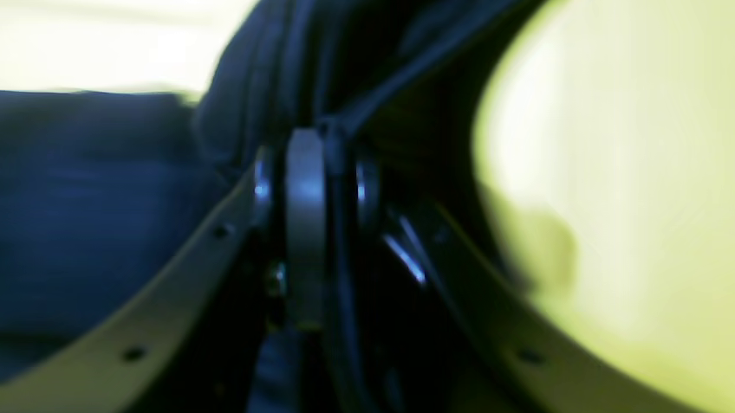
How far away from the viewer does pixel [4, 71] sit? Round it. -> 32 centimetres
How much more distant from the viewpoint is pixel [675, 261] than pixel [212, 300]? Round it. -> 22 centimetres
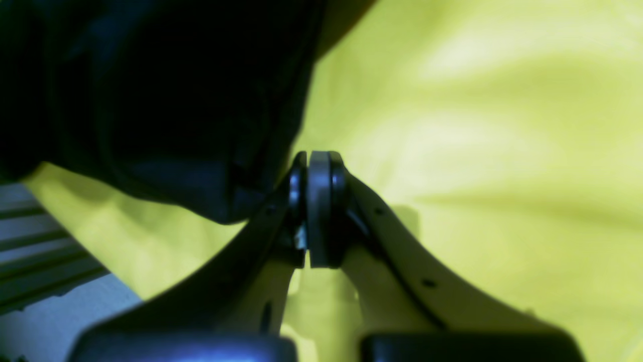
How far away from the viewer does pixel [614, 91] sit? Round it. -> 15 centimetres
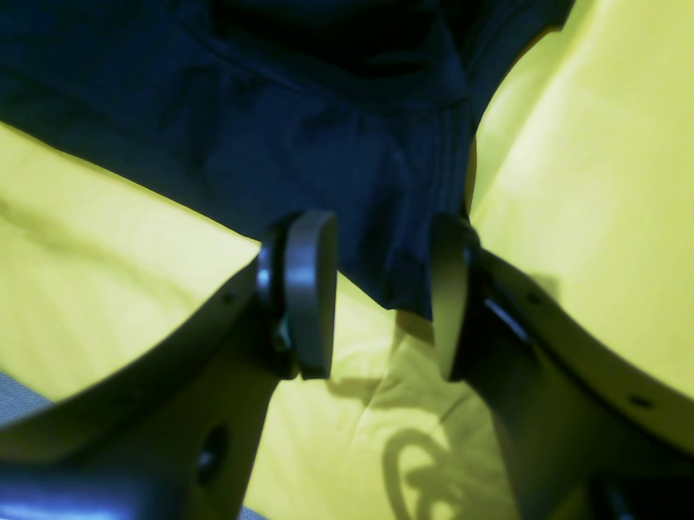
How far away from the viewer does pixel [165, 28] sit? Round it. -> 24 centimetres
